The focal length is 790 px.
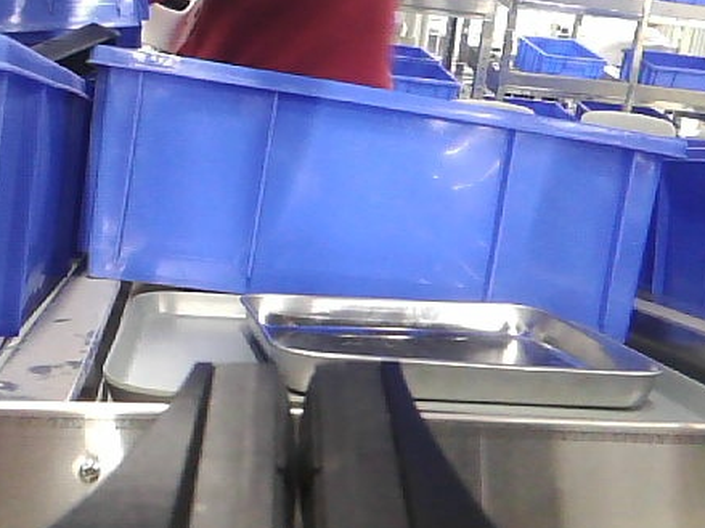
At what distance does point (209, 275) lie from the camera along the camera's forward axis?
609mm

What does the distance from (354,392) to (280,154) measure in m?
0.50

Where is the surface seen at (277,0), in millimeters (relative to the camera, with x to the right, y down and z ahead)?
(-110, -388, 1135)

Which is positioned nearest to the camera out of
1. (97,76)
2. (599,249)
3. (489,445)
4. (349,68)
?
(489,445)

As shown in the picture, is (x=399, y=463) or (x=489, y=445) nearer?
(x=399, y=463)

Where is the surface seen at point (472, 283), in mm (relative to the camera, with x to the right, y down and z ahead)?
(96, 15, 655)

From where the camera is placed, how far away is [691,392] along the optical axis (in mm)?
499

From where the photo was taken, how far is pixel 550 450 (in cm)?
37.2

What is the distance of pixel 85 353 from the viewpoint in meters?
0.39

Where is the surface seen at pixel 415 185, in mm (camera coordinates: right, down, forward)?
(49, -61, 620)

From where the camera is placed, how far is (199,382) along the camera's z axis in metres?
0.11

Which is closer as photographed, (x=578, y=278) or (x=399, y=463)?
(x=399, y=463)

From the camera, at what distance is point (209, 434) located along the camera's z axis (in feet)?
0.32

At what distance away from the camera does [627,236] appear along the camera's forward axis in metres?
0.66

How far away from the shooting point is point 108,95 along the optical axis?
547 mm

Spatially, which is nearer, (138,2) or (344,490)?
(344,490)

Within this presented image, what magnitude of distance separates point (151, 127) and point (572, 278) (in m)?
0.36

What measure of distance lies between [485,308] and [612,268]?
123 millimetres

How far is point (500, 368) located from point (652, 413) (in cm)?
10.1

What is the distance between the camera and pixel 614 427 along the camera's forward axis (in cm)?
37.3

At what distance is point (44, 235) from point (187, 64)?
16.5 cm

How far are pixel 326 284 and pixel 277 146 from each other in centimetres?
11.8

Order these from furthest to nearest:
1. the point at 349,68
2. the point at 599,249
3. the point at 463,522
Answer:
the point at 349,68
the point at 599,249
the point at 463,522
